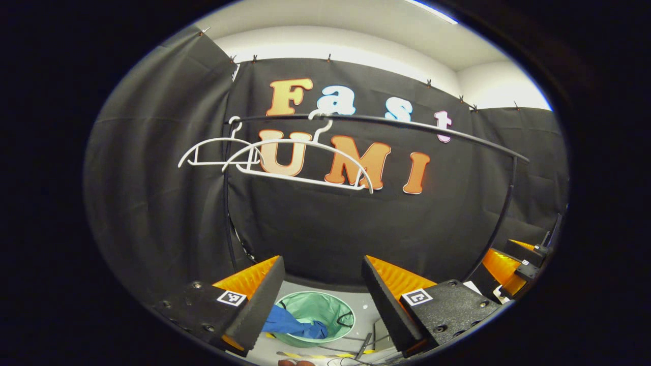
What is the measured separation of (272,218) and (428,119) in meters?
1.269

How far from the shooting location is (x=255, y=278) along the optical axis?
0.335 ft

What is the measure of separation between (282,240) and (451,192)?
124.7cm

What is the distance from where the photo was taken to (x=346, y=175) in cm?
92.3

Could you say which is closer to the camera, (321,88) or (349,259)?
(321,88)

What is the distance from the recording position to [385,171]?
906 millimetres

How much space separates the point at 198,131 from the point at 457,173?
1.591 meters

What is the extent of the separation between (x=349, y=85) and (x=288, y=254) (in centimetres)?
139.6

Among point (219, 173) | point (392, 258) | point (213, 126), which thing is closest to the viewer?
point (213, 126)

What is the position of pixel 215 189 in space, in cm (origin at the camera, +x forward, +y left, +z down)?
(85.6, 68.6, 2.7)

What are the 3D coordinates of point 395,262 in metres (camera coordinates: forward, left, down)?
(1.059, -0.550, 0.677)

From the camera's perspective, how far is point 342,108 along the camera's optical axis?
0.827 meters

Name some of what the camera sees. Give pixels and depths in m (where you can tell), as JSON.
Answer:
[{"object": "black rail", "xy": [407, 124], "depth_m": 0.313}, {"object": "blue clothes", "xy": [292, 325]}, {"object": "cables", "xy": [349, 359]}, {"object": "green laundry hamper", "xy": [333, 310]}]

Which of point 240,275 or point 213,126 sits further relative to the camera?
point 213,126

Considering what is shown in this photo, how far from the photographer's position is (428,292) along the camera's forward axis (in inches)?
2.49

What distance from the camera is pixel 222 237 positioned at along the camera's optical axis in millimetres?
897

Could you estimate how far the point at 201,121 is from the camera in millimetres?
638

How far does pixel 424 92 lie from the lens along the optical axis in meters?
0.750
